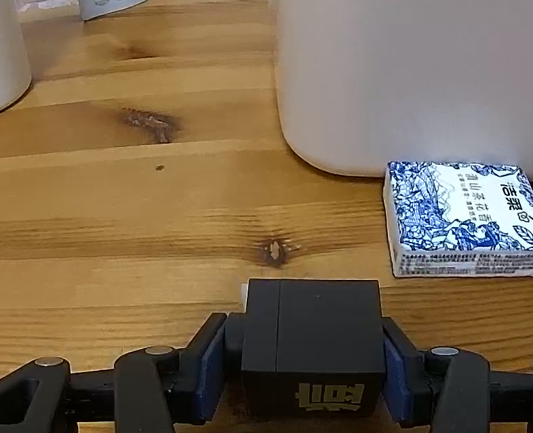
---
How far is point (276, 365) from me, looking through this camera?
Estimated at 12.4 centimeters.

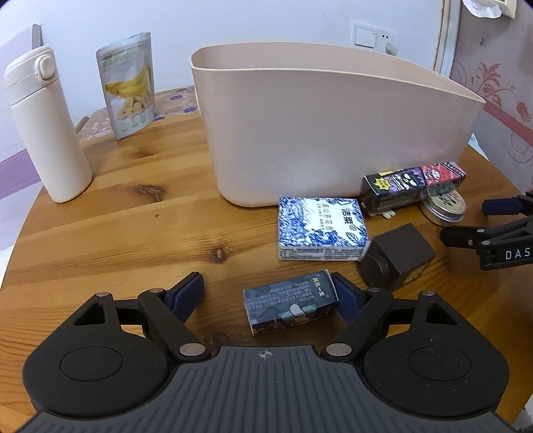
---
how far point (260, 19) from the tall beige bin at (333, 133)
Looks like 50.2 centimeters.

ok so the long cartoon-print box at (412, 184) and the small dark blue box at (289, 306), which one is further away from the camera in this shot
I think the long cartoon-print box.

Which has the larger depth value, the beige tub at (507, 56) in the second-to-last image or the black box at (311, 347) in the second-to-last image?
The beige tub is the farther one.

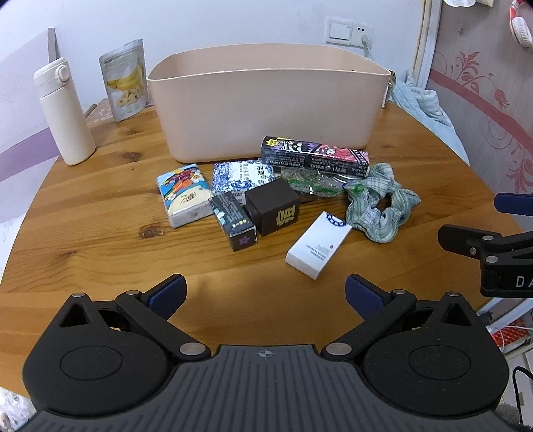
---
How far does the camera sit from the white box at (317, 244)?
Approximately 20.3 centimeters.

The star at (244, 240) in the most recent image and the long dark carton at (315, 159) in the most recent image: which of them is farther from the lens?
The long dark carton is farther.

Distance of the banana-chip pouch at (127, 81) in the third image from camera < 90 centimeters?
Yes

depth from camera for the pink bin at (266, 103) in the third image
23.7 centimeters or so.

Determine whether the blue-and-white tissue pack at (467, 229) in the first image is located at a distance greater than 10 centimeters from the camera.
Yes

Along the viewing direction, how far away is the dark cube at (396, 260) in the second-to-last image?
Estimated at 13.9 centimeters.

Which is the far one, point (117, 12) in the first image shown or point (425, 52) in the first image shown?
Point (117, 12) in the first image shown is the more distant one.

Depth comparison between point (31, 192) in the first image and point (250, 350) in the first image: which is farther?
Point (31, 192) in the first image is farther.

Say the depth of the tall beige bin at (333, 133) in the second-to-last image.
Around 15.6 centimeters.

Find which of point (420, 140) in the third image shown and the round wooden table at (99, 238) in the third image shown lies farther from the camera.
Point (420, 140) in the third image shown sits farther back.

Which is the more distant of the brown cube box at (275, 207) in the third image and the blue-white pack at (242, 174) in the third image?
It's the blue-white pack.

